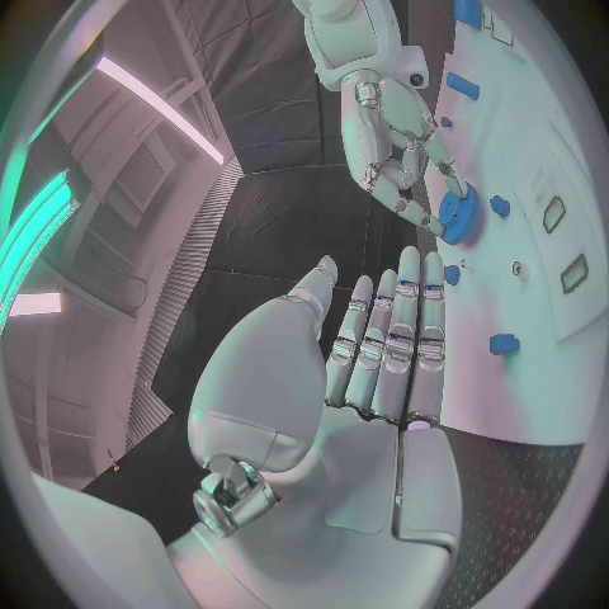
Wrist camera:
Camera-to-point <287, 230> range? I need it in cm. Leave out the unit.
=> 89.6
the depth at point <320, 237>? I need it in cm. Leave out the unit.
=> 82.7
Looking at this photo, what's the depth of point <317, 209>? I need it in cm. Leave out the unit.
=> 87.5
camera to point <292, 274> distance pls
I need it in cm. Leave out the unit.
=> 81.5
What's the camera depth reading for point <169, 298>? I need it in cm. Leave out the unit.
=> 115.3
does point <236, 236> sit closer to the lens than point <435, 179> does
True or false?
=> False
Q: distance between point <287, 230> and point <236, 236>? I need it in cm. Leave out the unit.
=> 36.4
